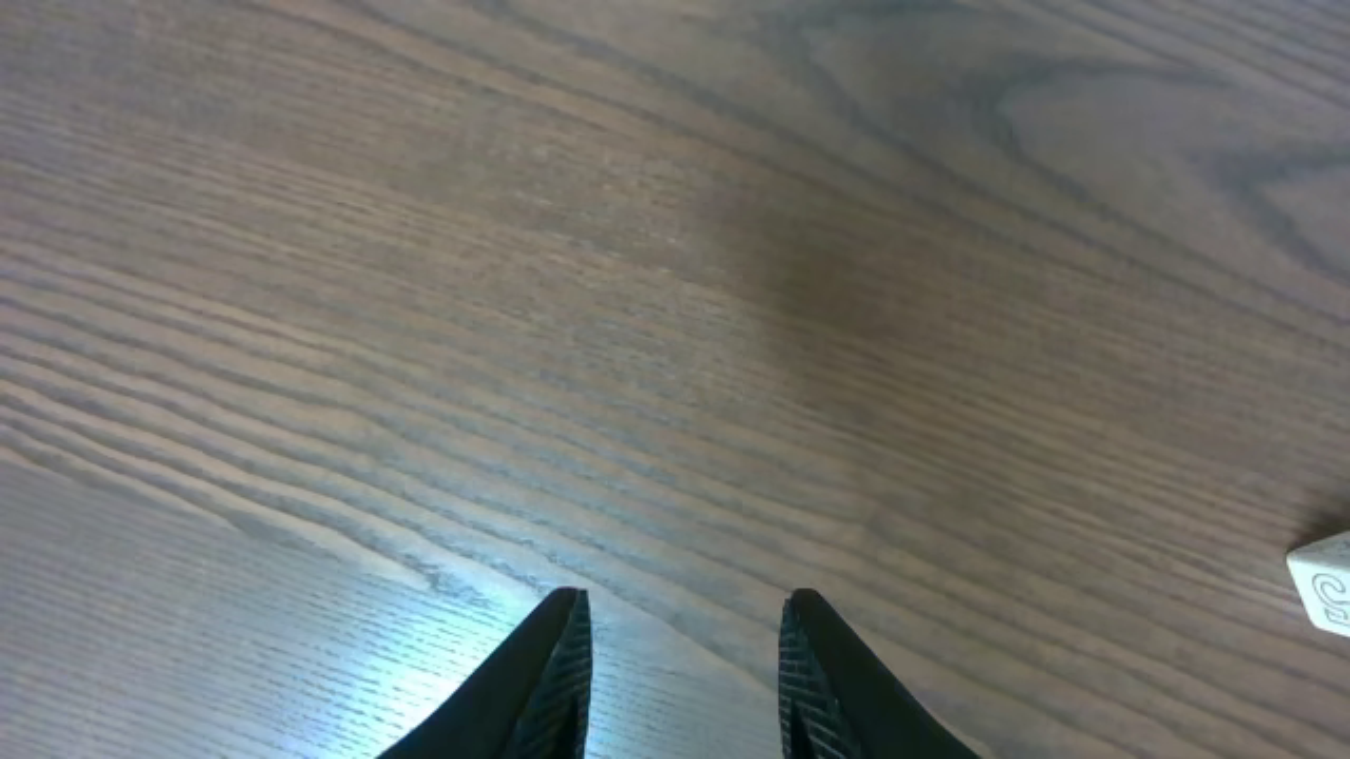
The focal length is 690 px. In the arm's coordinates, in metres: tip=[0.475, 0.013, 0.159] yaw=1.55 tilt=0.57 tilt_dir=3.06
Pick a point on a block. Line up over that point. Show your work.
Block: at (1319, 561)
Where the gripper would land: (659, 520)
Error right in the image ~ 0.245 m
Error up in the image ~ -0.012 m
Image right, in the arm's axes = (cos(yaw), sin(yaw)) = (cos(1.55), sin(1.55)) = (0.021, 1.000)
Image up, in the arm's axes = (-sin(yaw), cos(yaw)) = (-1.000, 0.021)
Move = error right * image right + error up * image up = 0.245 * (0.021, 1.000) + (-0.012) * (-1.000, 0.021) = (0.017, 0.245) m
Goal = tip + move = (0.475, 0.013) + (0.017, 0.245) = (0.492, 0.258) m
Distance to move = sqrt(0.017**2 + 0.245**2) = 0.246 m
Lined up to begin with (within 0.02 m)? 0.246 >= 0.02, so no
